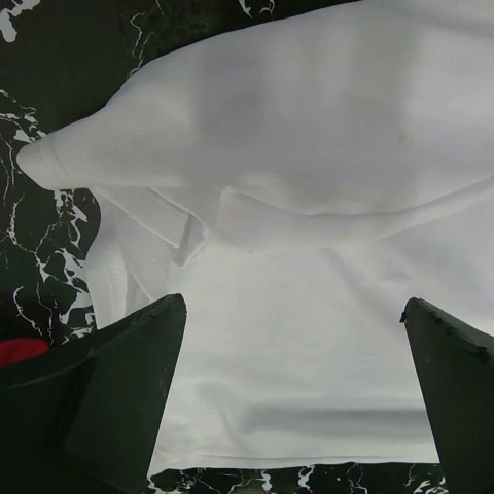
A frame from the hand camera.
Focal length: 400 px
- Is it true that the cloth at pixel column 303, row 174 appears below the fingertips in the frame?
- No.
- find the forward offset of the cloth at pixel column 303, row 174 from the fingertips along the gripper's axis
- 2.8 in forward.
